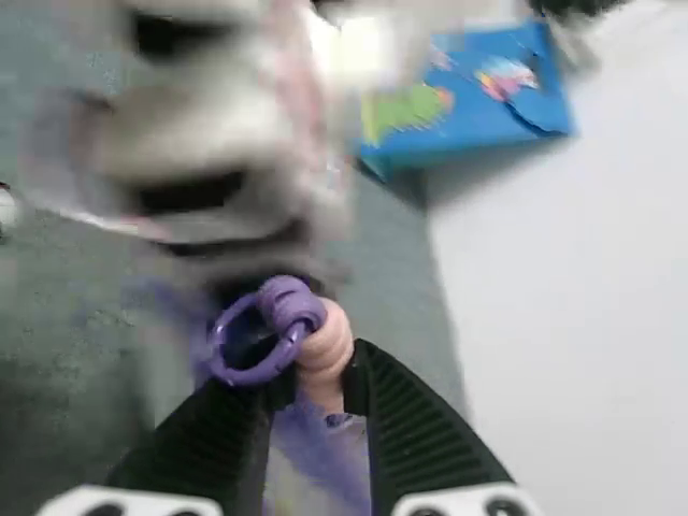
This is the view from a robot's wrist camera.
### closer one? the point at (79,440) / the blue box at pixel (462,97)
point at (79,440)

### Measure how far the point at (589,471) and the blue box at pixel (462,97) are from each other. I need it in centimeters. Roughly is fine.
38

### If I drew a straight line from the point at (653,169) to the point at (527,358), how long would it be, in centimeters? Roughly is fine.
21

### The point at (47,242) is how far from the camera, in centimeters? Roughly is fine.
31

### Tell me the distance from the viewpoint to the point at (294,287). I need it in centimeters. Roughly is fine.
12

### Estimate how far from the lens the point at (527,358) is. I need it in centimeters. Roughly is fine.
49

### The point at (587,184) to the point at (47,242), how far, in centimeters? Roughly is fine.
46

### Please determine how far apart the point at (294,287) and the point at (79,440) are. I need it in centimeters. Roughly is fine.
23

